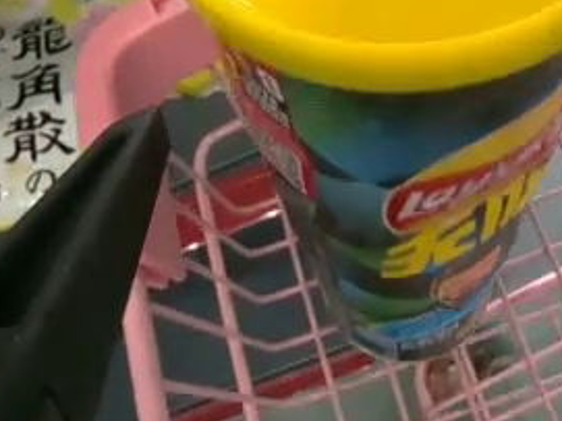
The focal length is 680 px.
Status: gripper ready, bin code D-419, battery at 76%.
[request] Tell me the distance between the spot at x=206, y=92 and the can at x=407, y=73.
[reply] 38.3cm
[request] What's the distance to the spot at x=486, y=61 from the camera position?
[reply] 7.1cm
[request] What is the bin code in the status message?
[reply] D-419
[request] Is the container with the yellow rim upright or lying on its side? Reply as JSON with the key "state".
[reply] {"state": "upright"}
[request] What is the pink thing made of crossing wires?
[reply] A wire basket
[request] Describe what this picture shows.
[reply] A colourful snack container stands in a pink wire basket, with a dark gripper finger on the left and a package with Japanese writing behind it.
